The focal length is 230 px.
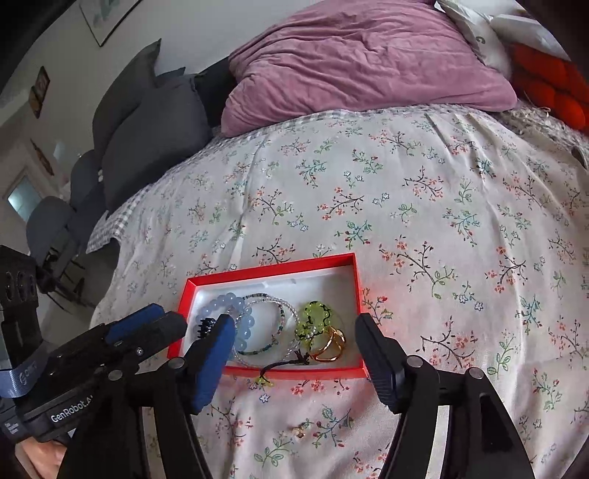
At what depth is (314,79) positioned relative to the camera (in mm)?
413

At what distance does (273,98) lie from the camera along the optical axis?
44.8cm

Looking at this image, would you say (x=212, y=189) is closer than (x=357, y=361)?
No

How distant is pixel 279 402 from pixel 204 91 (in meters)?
1.033

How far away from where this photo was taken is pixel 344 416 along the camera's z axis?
0.488 feet

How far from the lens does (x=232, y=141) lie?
1.763 feet

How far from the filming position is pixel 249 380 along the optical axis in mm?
196

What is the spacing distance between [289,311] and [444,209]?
20.8 cm

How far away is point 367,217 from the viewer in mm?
254

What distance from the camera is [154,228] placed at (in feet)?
1.550

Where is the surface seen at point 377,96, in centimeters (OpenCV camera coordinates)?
(17.8, -35.7, 38.0)

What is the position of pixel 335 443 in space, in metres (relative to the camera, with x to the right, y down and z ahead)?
(0.032, 0.147, 0.135)

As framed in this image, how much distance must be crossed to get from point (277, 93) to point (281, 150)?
0.759 ft

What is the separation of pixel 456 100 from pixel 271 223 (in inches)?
19.87

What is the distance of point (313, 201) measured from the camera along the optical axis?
0.294 metres

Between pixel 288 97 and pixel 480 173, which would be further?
pixel 288 97

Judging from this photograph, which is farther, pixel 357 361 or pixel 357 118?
pixel 357 118
